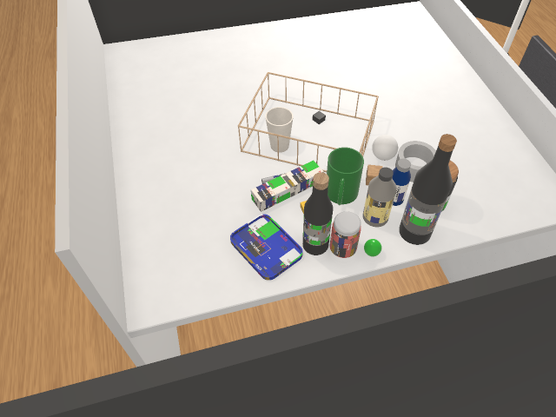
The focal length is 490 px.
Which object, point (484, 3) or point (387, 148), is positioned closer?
point (387, 148)

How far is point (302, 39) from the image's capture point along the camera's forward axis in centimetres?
159.5

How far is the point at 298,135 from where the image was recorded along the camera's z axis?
4.354 ft

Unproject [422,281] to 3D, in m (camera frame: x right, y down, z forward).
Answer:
(0.594, 0.302, 1.977)

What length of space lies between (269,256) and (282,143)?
12.69 inches

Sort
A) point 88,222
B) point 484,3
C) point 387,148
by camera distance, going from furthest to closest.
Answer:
point 484,3 > point 387,148 > point 88,222

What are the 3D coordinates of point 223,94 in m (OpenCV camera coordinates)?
(-0.157, -0.332, 1.433)

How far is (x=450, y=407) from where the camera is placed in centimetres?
83.6

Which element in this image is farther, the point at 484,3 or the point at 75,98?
the point at 484,3

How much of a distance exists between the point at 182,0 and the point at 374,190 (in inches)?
36.15

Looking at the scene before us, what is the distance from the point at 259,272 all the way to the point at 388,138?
0.478m

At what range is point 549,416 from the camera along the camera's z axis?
1411 mm

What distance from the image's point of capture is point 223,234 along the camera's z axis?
1137 millimetres

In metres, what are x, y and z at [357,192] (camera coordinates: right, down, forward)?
(0.193, -0.039, 1.176)

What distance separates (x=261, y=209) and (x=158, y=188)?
0.868 ft

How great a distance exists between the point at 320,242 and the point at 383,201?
6.57 inches

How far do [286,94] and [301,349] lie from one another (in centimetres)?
106.2

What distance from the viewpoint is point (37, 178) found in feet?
7.695

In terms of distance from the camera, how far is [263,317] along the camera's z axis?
1.900 metres

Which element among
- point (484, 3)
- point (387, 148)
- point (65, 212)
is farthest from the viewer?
point (484, 3)

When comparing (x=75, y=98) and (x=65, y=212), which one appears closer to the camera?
(x=65, y=212)

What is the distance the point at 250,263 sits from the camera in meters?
1.079

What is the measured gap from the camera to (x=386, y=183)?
1040 mm
